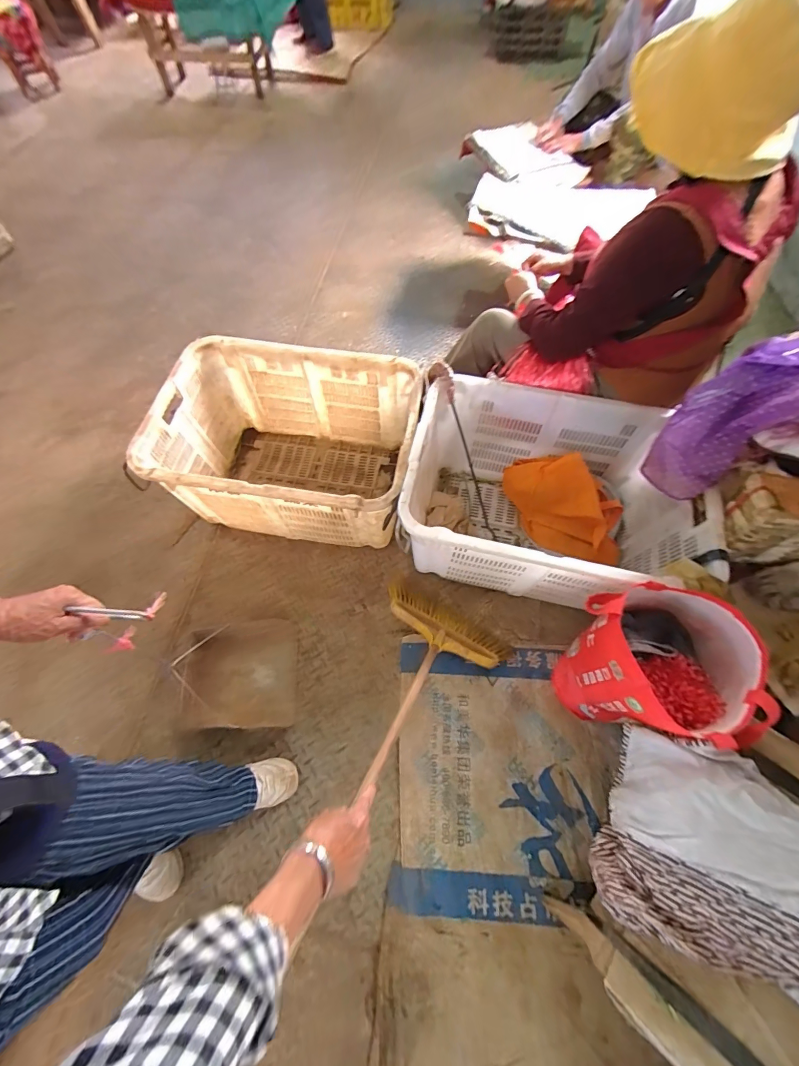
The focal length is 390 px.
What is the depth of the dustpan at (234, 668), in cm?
98.1
